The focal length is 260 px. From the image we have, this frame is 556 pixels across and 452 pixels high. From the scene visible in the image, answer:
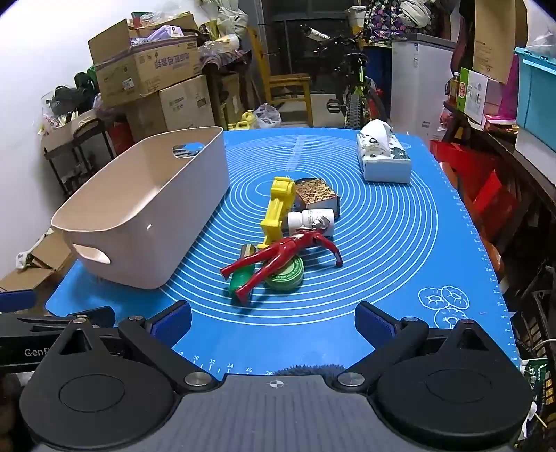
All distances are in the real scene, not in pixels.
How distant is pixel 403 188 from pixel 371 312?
395mm

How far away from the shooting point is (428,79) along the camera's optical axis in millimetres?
1064

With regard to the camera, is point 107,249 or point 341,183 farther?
point 341,183

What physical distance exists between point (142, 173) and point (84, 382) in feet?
1.735

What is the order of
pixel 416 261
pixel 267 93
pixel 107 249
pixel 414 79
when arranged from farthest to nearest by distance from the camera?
pixel 267 93, pixel 414 79, pixel 416 261, pixel 107 249

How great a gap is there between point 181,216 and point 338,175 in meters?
0.308

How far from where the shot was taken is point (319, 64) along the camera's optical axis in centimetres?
260.7

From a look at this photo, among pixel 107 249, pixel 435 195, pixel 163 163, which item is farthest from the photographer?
pixel 163 163

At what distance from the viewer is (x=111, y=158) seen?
3.427 feet

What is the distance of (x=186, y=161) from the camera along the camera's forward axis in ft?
1.606

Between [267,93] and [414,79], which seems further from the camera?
[267,93]

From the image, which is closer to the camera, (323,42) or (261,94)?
(323,42)

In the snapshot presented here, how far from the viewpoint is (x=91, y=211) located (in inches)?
14.21

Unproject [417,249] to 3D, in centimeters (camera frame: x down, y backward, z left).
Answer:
(0.5, -32.4, -19.6)

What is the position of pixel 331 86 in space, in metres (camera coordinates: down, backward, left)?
(-2.019, -2.806, -0.702)

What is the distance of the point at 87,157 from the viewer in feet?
3.503

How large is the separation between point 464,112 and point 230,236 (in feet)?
3.788

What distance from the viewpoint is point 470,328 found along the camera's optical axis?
7.3 cm

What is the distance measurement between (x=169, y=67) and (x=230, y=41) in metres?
0.821

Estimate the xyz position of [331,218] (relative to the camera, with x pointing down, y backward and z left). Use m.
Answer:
(-0.035, -0.336, -0.072)

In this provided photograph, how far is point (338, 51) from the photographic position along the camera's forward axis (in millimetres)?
1239

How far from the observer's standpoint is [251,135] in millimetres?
701

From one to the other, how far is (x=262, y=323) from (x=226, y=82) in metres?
1.677
